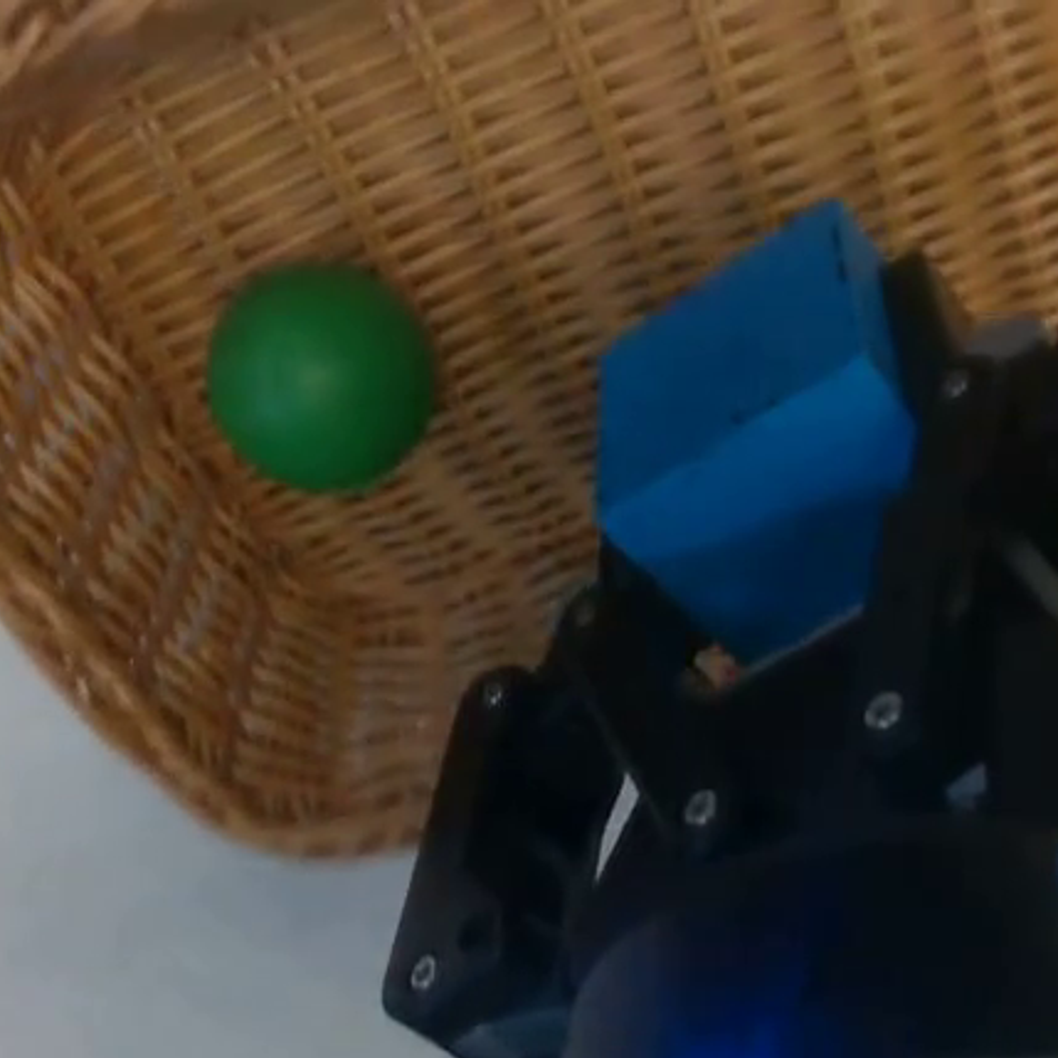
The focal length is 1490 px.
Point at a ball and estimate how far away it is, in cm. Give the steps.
Pixel: (324, 373)
Endpoints: (320, 262), (320, 492)
Size in the image = 492 - 262 = 230 px
Real size ≈ 4.3 cm
Distance = focal length * real size / size in the image = 1490 * 4.3 / 230 = 27.9 cm
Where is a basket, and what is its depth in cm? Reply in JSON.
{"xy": [87, 615], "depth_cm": 30.4}
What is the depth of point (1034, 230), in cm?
30.5
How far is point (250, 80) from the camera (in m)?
0.29
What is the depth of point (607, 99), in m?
0.29
